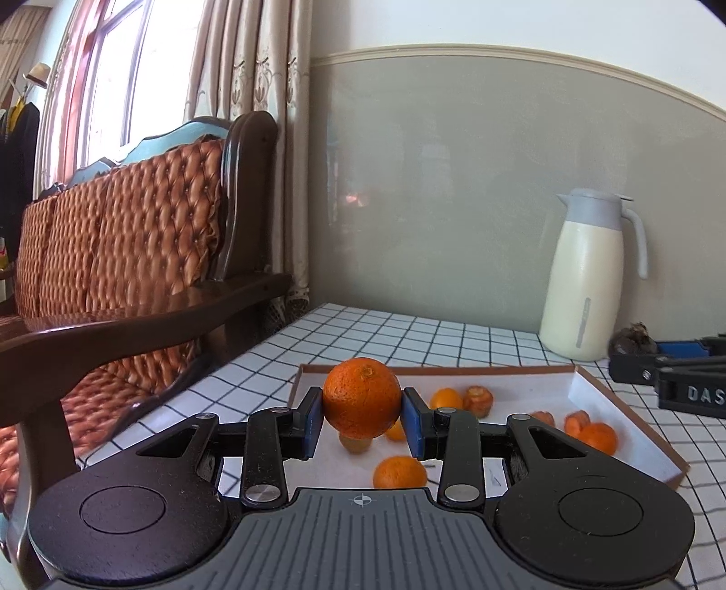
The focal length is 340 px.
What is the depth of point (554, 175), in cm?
53.8
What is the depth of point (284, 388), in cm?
39.2
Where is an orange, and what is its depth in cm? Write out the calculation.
Position in the image: (361, 392)
Edges: (362, 357), (362, 439)
Size in pixels = 439 - 357 = 82 px
Physical size ~ 3.5 cm
Distance = focal length * physical size / size in pixels = 340 * 3.5 / 82 = 14.5 cm
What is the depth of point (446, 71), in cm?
54.6
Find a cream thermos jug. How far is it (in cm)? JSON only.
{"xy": [586, 275], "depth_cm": 44.3}
